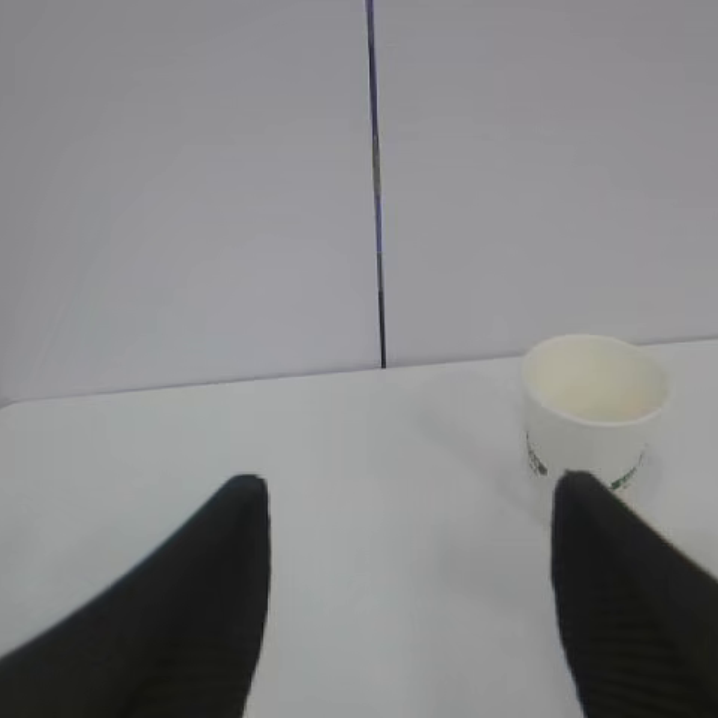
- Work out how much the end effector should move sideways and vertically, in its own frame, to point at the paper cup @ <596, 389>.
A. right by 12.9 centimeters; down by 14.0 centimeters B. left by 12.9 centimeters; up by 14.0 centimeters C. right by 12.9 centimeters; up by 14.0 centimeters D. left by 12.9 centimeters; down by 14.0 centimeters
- A
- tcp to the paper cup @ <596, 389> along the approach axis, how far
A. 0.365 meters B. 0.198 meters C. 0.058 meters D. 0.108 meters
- A
